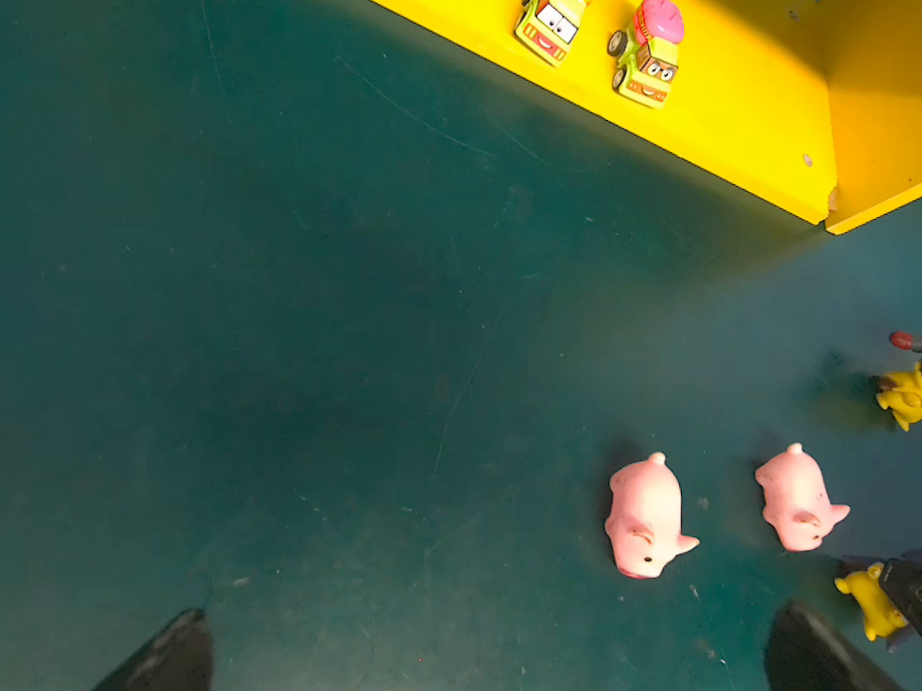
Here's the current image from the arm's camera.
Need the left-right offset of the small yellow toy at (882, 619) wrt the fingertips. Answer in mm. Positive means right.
+197
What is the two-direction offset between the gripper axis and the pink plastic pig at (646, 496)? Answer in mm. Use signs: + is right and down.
(+66, +87)
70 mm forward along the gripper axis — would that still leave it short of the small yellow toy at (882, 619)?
yes
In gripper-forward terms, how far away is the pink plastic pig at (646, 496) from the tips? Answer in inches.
4
